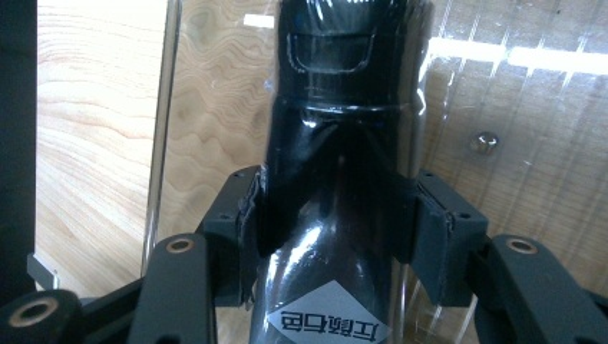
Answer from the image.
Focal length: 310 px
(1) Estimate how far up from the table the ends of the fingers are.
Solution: approx. 0.03m
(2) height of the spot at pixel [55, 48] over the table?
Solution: approx. 0.00m
